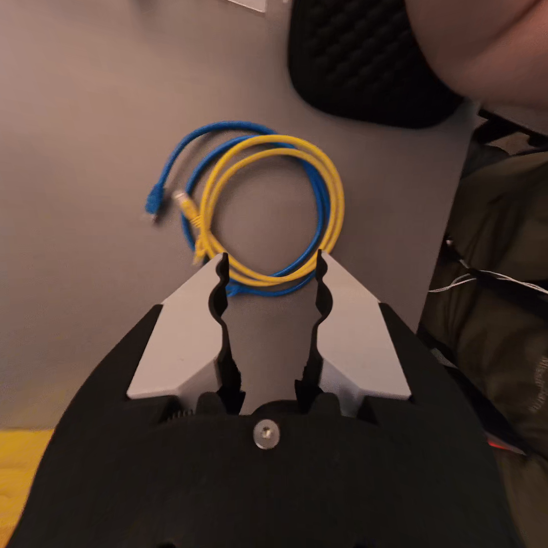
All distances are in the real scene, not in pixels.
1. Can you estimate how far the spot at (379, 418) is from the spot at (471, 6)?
275 mm
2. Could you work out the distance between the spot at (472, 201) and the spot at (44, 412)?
629 mm
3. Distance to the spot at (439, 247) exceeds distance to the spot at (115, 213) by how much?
44 mm
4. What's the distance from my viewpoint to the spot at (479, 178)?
350 mm
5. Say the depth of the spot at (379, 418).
56 mm
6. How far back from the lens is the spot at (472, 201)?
335 mm
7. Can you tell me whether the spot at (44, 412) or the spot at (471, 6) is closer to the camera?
the spot at (471, 6)
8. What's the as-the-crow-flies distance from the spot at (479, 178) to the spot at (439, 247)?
173 mm
